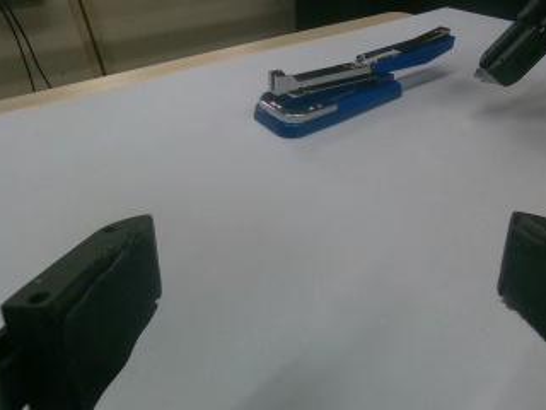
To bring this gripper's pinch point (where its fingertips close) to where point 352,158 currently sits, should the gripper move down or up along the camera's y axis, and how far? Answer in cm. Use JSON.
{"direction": "up", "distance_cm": 4.1}

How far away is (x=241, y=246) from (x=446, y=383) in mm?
112

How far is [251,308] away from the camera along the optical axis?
16.8 centimetres

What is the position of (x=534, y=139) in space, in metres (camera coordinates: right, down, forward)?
(0.199, -0.050, 0.270)

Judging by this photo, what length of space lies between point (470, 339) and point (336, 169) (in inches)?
5.20

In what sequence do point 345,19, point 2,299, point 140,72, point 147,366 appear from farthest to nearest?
point 345,19 → point 140,72 → point 2,299 → point 147,366

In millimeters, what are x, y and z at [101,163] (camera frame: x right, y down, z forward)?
(-120, -29, 265)

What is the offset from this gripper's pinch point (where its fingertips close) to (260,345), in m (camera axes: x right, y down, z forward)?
(-0.021, 0.051, 0.041)

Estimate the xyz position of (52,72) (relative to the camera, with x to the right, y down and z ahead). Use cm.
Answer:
(-73.9, -44.4, 127.3)

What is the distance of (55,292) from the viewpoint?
0.062 metres

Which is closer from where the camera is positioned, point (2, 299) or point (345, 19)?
point (2, 299)

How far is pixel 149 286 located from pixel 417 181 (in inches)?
7.63

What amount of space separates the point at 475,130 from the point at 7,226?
1.062ft

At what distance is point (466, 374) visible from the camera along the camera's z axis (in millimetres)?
140

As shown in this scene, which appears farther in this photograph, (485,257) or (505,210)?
(505,210)

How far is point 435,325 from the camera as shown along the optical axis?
0.157m

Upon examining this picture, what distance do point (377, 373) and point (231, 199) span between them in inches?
5.07

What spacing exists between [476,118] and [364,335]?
0.231 metres

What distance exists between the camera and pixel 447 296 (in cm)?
16.7

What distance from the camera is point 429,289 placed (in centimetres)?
17.1

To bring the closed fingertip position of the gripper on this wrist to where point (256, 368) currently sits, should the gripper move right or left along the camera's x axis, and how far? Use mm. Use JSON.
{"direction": "left", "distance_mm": 22}

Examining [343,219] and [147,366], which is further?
[343,219]

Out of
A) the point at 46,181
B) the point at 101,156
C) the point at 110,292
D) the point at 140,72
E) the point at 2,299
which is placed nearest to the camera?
the point at 110,292

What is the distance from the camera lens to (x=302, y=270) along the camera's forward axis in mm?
183

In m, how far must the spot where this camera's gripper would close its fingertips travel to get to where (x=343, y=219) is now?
0.101

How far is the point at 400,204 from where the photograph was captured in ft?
0.715

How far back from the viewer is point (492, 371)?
5.51 inches
